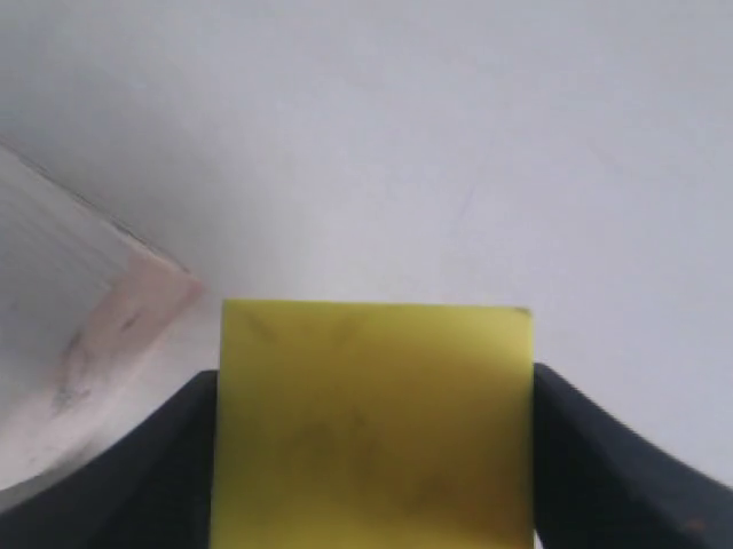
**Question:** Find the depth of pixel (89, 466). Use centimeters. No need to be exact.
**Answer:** 8

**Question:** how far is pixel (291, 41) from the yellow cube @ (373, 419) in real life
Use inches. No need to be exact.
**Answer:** 7

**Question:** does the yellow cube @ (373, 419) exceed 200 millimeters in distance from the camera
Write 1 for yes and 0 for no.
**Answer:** 0

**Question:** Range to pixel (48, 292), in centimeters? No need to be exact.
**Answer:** 14

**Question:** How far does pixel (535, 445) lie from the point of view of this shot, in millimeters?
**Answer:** 108

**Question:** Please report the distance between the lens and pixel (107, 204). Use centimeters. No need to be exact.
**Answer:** 22

